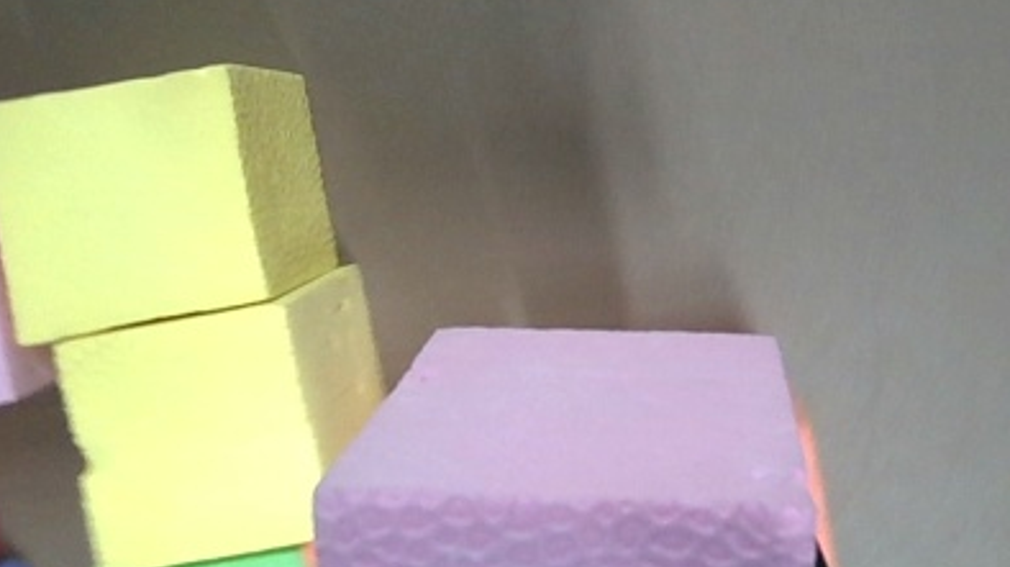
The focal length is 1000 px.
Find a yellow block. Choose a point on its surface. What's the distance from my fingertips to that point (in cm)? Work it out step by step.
Where the fingertips would meet: pixel (589, 537), depth ≈ 16.4 cm
Yellow block: pixel (149, 198), depth ≈ 23.6 cm
Forward = object depth − fingertip depth = 23.6 − 16.4 = 7.2 cm
Right of the fingertips ≈ -11.0 cm
Down from the fingertips ≈ -5.4 cm
Distance = √(forward² + right² + down²) = √(7.2² + (-11.0)² + (-5.4)²) = 14.2 cm
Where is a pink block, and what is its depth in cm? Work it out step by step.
Location: (565, 524)
Edges: (321, 558), (813, 558)
Apparent size = 813 − 321 = 492 px
Actual size ≈ 5.8 cm
Distance = focal length × actual size / apparent size = 1000 × 5.8 / 492 = 11.8 cm
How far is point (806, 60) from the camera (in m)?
0.298
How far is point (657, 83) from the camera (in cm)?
29.9
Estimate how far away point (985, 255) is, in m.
0.300
